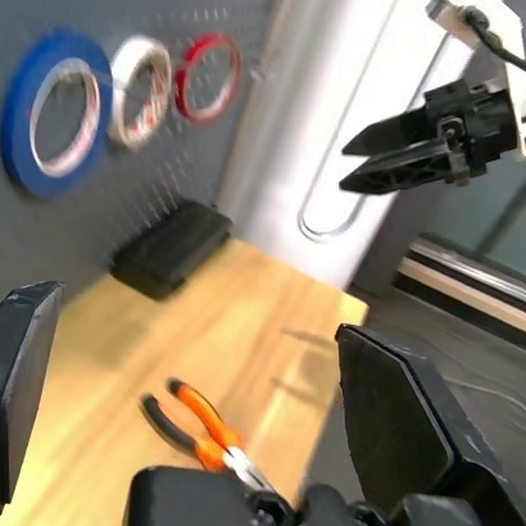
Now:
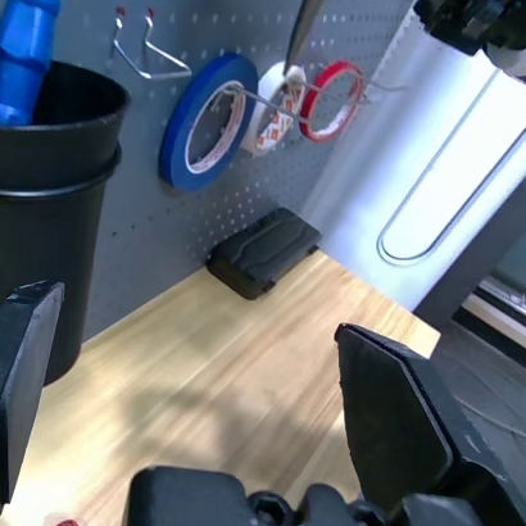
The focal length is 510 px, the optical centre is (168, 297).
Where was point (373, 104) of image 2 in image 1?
[270, 81]
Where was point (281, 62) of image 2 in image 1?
[134, 39]
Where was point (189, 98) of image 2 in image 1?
[16, 84]
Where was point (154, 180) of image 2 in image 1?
[6, 186]
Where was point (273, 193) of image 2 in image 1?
[172, 184]
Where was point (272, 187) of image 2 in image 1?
[169, 179]
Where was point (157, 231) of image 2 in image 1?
[28, 243]
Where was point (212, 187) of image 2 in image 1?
[88, 188]
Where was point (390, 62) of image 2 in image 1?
[278, 36]
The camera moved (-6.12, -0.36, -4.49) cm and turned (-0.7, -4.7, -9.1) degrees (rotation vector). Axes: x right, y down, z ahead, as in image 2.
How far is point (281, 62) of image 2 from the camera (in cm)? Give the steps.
In image 1: (134, 39)
Lens distortion: small
Without the rotation = (134, 39) rotated by (0.7, 4.7, 9.1) degrees = (218, 32)
Disparity in x = 218 − 281 = -63 px
Pixels from centre = 218 − 168 = 50 px
Depth = (focal length × move right − pixels from centre × move ahead) ÷ disparity = (510 × (-6.12) − 50 × (-4.49)) ÷ (-63) = (-3121.2 − (-224.5)) ÷ (-63) = -2896.7 ÷ (-63) = 46.0 cm
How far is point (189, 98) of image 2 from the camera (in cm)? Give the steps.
In image 1: (16, 84)
Lens distortion: small
Without the rotation = (16, 84) rotated by (0.7, 4.7, 9.1) degrees = (95, 63)
Disparity in x = 95 − 189 = -94 px
Pixels from centre = 95 − 168 = -73 px
Depth = (focal length × move right − pixels from centre × move ahead) ÷ disparity = (510 × (-6.12) − (-73) × (-4.49)) ÷ (-94) = (-3121.2 − 327.77) ÷ (-94) = -3448.97 ÷ (-94) = 36.7 cm
